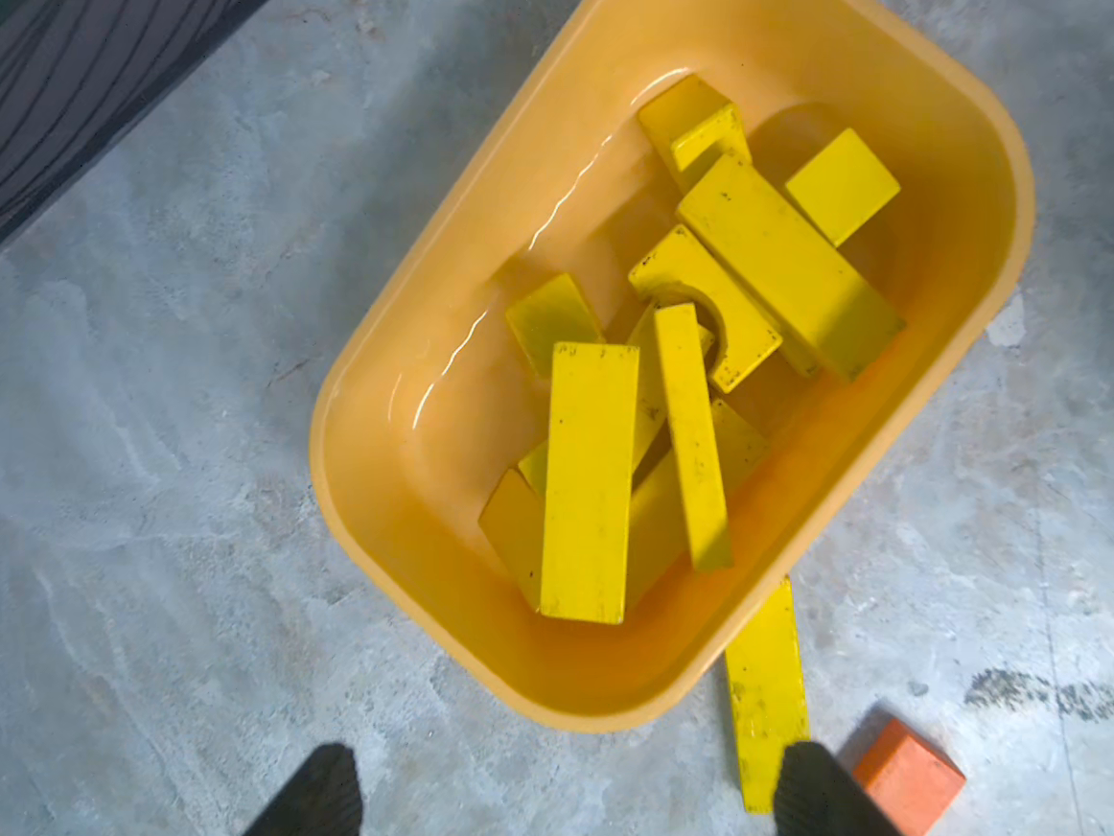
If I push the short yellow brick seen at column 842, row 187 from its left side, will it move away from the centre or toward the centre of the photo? away from the centre
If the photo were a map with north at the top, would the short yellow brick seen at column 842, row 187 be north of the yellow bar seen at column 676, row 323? yes
